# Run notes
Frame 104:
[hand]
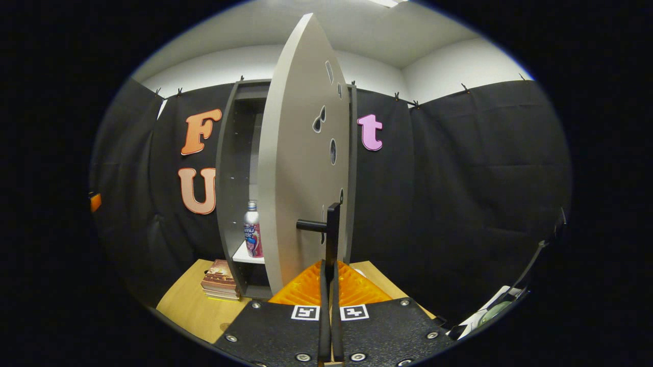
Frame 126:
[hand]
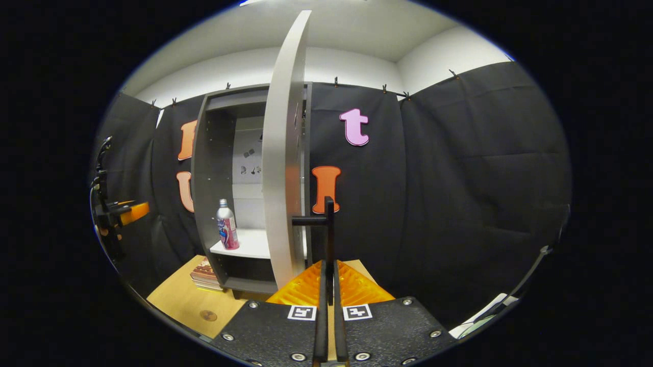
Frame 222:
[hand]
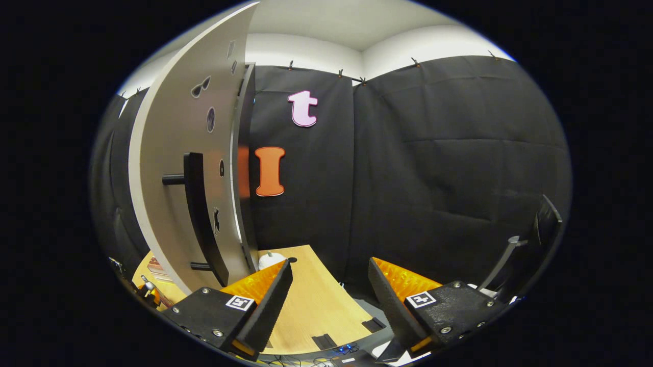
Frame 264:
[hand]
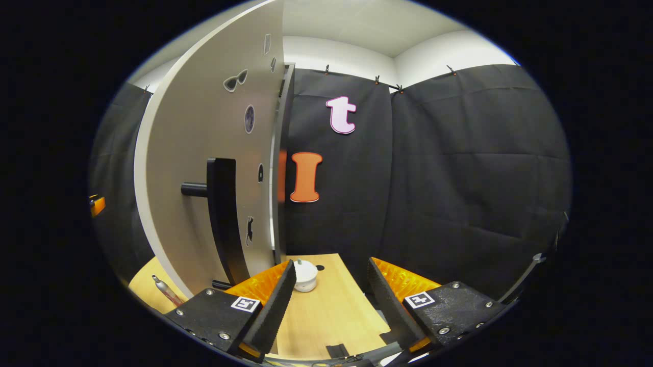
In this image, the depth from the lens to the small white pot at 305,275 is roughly 59.3 cm.
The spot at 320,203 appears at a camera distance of 102.6 cm.
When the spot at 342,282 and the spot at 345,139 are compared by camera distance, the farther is the spot at 345,139.
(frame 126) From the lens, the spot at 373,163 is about 107.6 cm away.
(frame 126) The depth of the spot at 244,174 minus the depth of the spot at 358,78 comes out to -82.2 cm.
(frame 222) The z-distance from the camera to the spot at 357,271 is 117.8 cm.
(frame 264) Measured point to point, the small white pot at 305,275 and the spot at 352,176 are 72.3 cm apart.
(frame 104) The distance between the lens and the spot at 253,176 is 69.3 cm.
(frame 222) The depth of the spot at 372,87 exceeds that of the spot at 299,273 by 25.9 cm.
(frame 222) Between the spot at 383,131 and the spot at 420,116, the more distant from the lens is the spot at 383,131.
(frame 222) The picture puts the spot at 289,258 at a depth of 88.5 cm.
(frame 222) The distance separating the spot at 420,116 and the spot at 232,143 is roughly 86.7 cm.
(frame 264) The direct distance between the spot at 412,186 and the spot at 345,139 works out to 54.1 cm.
